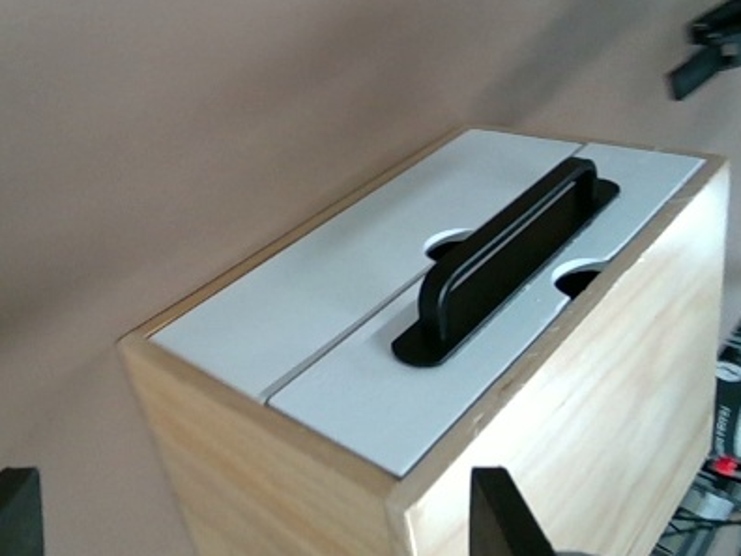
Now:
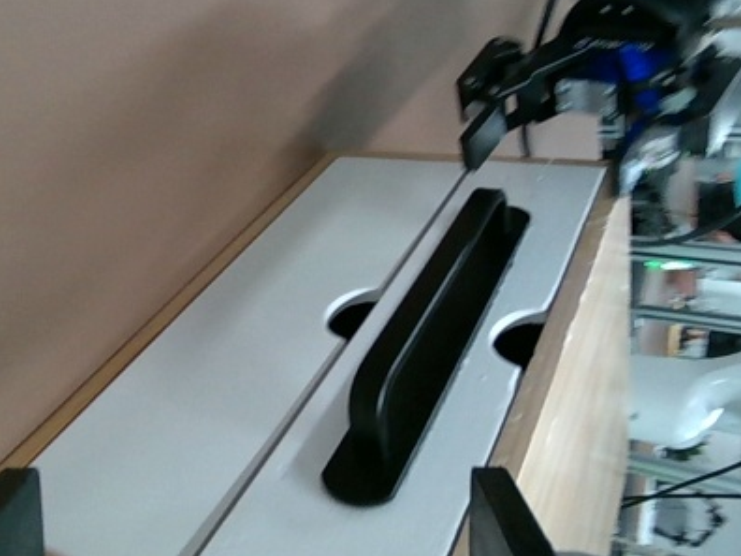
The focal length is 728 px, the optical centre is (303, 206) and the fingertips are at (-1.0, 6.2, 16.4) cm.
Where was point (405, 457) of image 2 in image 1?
[456, 341]
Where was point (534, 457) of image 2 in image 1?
[563, 360]
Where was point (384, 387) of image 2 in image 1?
[444, 289]
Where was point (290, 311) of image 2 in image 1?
[400, 238]
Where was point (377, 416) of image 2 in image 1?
[438, 309]
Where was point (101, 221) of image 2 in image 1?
[262, 146]
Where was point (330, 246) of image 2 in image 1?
[444, 195]
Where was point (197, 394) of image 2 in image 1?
[314, 283]
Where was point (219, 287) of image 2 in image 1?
[348, 215]
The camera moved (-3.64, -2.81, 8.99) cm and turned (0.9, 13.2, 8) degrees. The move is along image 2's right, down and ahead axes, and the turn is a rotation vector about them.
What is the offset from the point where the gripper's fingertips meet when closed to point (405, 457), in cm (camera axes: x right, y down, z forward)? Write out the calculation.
In image 1: (456, 341)
Lens distortion: small
Corrected for the turn = (456, 341) rotated by (-0.9, -13.2, -8) degrees = (304, 339)
Disparity in y = 339 - 457 = -118 px
Pixels from centre = 339 - 206 = 133 px
Depth = (focal length × move down - pixels from centre × move ahead) / disparity = (728 × (-2.81) - 133 × 8.99) / (-118) = (-2045.68 - 1195.67) / (-118) = -3241.35 / (-118) = 27.5 cm
Right of the camera = (x - centre x) × depth / focal length = (405 - 303) × 27.5 / 728 = 3.9 cm
Down from the camera = (y - centre y) × depth / focal length = (457 - 206) × 27.5 / 728 = 9.5 cm
From the fingertips = (right, down, depth) - fingertips = (3.9, 9.5, 27.5) - (-1.0, 6.2, 16.4) = (4.9, 3.3, 11.1) cm
Between the fingers? no
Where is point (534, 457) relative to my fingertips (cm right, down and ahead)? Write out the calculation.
In image 1: (563, 360)
Lens distortion: small
Corrected for the turn = (563, 360) rotated by (-0.9, -13.2, -8) degrees = (405, 339)
Disparity in x = 405 - 534 = -129 px
Pixels from centre = 405 - 303 = 102 px
Depth = (focal length × move right - pixels from centre × move ahead) / disparity = (728 × (-3.64) - 102 × 8.99) / (-129) = (-2649.92 - 916.98) / (-129) = -3566.9 / (-129) = 27.7 cm
Right of the camera = (x - centre x) × depth / focal length = (534 - 303) × 27.7 / 728 = 8.8 cm
Down from the camera = (y - centre y) × depth / focal length = (457 - 206) × 27.7 / 728 = 9.6 cm
From the fingertips = (right, down, depth) - fingertips = (8.8, 9.6, 27.7) - (-1.0, 6.2, 16.4) = (9.8, 3.4, 11.3) cm
Between the fingers? no
